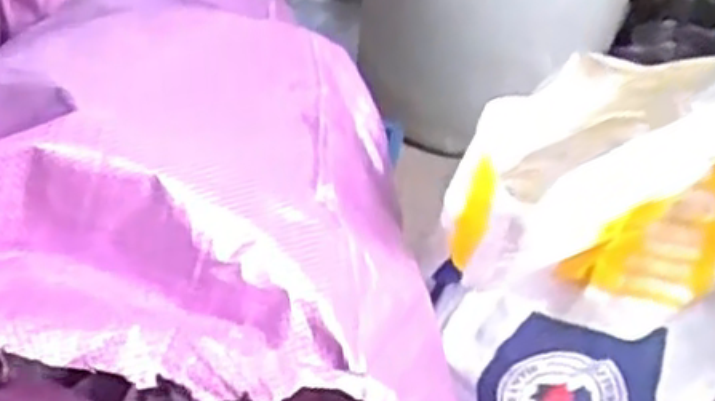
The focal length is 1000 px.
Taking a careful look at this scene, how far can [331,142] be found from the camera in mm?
736

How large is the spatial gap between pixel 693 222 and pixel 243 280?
1.217 ft

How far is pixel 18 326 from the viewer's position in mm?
459

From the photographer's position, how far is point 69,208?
533mm

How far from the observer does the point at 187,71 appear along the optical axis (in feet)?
2.019

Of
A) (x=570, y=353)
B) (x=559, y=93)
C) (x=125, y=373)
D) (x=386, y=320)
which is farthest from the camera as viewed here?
(x=570, y=353)

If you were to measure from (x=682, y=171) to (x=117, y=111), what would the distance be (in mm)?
363

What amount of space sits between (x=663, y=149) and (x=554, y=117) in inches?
3.93

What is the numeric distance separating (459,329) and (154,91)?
376mm

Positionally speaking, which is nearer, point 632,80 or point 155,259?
point 155,259

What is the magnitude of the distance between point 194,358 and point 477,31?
994 millimetres

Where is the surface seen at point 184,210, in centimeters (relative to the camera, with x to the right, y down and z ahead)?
(-9.2, 0.6, 53.6)

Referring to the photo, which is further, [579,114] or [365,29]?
[365,29]

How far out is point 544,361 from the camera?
792mm

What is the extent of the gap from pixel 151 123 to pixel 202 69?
99 mm

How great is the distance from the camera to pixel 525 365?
0.795m

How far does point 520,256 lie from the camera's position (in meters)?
0.718

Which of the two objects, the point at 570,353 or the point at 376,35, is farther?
the point at 376,35

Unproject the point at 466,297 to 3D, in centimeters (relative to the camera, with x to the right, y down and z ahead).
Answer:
(8.1, 7.5, 82.7)

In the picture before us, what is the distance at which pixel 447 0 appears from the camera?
137.7 centimetres

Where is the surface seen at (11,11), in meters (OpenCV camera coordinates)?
(-0.385, -0.211, 1.071)

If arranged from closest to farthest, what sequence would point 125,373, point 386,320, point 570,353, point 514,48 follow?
point 125,373, point 386,320, point 570,353, point 514,48

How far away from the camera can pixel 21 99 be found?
553 mm
